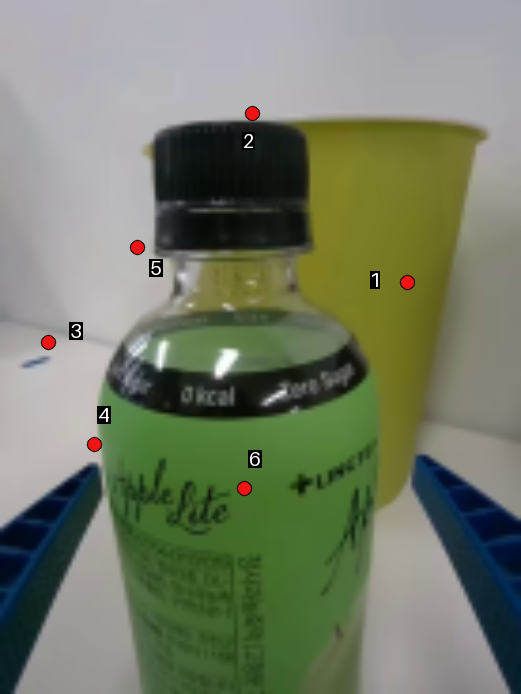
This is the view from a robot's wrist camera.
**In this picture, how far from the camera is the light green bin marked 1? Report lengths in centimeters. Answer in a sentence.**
The camera is 21.6 cm from the light green bin marked 1.

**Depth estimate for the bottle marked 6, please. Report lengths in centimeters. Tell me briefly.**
About 7.1 cm.

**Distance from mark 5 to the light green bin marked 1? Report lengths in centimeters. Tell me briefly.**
~41.8 cm

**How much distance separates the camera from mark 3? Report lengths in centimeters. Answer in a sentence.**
Its depth is about 66.4 cm.

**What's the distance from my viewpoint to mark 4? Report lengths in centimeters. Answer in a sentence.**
I'd estimate 37.3 cm.

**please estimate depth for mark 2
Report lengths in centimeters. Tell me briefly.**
39.7 cm.

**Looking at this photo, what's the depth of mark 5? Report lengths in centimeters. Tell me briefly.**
Around 55.0 cm.

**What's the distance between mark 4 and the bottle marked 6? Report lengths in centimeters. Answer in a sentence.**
I'd say 34.0 cm.

